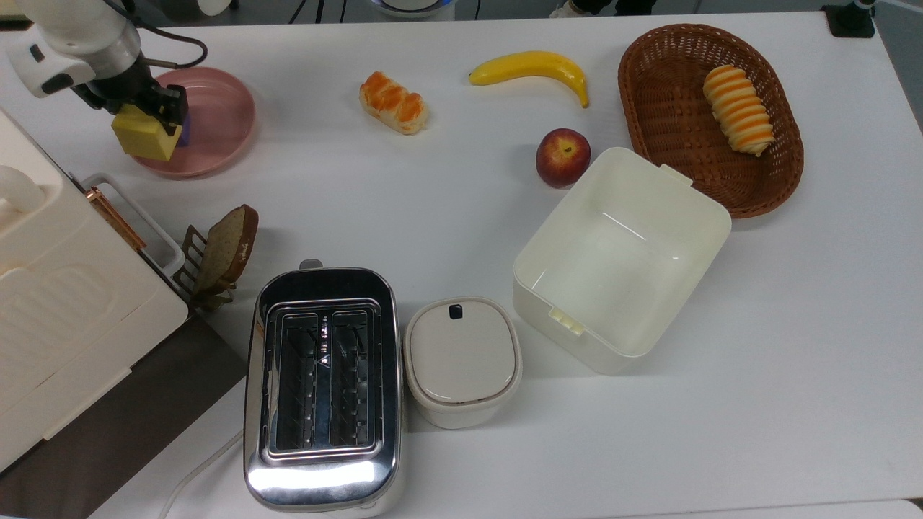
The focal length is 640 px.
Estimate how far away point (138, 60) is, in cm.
74.6
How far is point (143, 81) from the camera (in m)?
0.76
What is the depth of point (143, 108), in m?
0.81
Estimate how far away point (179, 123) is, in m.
0.85
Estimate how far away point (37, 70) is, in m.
0.68
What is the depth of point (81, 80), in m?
0.70
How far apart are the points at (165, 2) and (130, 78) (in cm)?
15.4
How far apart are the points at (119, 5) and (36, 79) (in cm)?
11.6
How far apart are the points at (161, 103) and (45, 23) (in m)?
0.22
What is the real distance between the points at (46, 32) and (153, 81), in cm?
14.7
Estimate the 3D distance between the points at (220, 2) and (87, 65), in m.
0.16
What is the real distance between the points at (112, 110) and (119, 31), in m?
0.19
